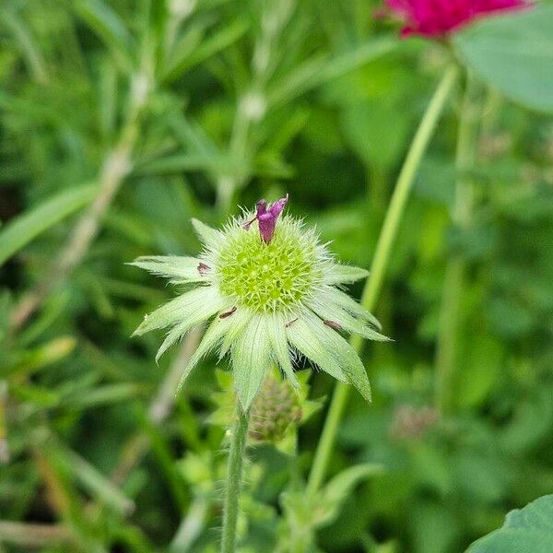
the pointed green bract at (251,360) est. width: 0.4 centimeters
estimated width of the spiky green seed head at (264,301): 3.3 centimeters
deeper object, the blurred green stem at (381,264) vs the pointed green bract at (251,360): the blurred green stem
the spiky green seed head at (264,301) depth (from camera): 16.4 centimeters
Euclidean distance the dark purple floret at (267,217) to the pointed green bract at (251,360): 1.9 centimeters
lens-to-dark purple floret distance: 16.1 centimeters
